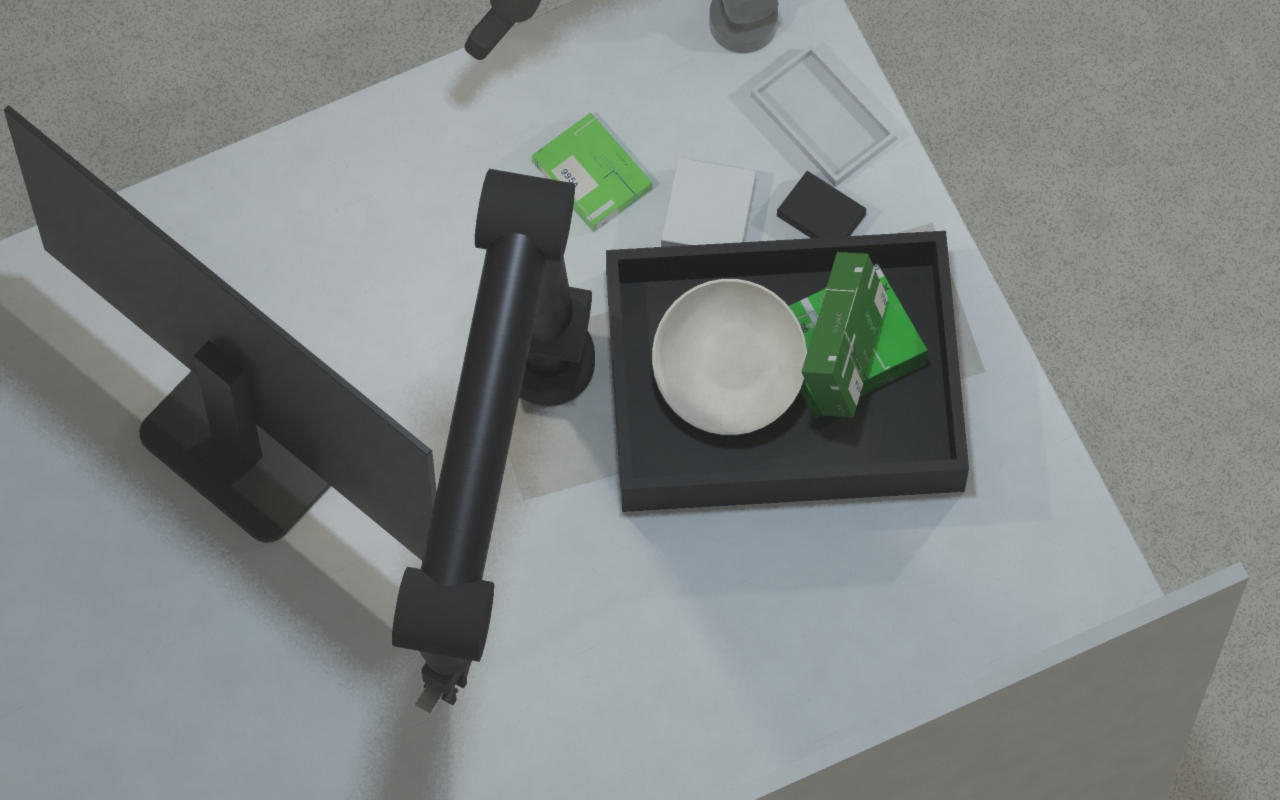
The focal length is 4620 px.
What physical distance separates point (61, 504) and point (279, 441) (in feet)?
0.94

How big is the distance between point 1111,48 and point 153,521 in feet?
5.88

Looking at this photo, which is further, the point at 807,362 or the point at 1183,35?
the point at 1183,35

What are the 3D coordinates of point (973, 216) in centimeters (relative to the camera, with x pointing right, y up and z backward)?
(46.3, 25.4, -640.1)

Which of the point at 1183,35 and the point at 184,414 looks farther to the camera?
the point at 1183,35

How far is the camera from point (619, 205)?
548.8 cm

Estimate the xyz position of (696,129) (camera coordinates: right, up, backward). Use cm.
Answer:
(6.8, 32.5, -554.8)

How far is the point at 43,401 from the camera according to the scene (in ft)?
17.77

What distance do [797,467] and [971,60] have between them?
4.164ft

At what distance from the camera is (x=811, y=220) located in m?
5.48

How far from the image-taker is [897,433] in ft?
17.72

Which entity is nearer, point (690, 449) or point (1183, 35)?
point (690, 449)

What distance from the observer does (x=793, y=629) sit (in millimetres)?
5314

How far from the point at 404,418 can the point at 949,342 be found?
643mm

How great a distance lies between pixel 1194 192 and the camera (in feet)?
21.05

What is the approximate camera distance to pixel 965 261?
548.6 centimetres

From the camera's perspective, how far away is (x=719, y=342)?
5401mm
